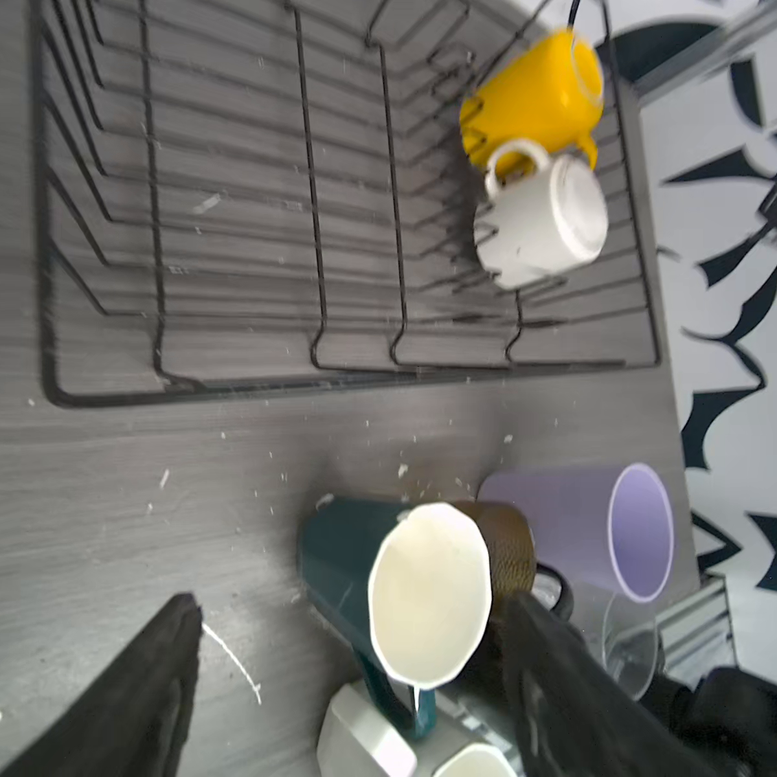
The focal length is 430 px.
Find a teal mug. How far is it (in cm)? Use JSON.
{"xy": [403, 586], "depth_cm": 27.5}
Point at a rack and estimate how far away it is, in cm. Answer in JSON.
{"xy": [260, 187], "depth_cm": 31.9}
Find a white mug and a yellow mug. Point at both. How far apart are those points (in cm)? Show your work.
White mug: at (540, 222), depth ≈ 34.7 cm
Yellow mug: at (540, 101), depth ≈ 34.6 cm
Difference across the image ≈ 9.0 cm
Depth difference = 34.7 - 34.6 = 0.1 cm
Distance = √(difference across the image² + depth difference²) = √(9.0² + 0.1²) = 9.0 cm
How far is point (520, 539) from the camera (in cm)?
31.5
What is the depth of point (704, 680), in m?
0.400
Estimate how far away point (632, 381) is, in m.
0.575
